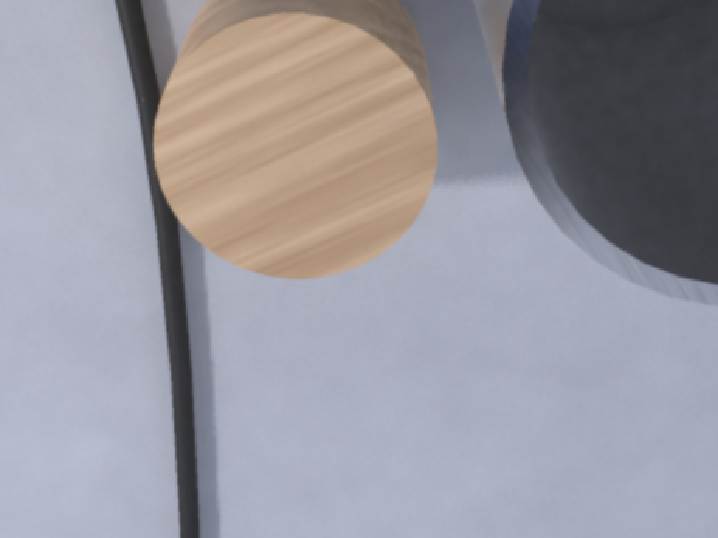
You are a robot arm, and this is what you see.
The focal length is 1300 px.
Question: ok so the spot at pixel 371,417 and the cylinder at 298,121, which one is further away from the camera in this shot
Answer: The spot at pixel 371,417

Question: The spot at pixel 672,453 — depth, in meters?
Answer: About 0.317 m

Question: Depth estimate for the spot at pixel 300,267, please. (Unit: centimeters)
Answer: About 24.8 cm

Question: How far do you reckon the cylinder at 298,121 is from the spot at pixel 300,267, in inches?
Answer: About 1.2 in

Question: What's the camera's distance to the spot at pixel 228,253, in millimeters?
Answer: About 247 mm

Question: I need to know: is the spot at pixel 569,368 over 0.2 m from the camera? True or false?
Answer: True

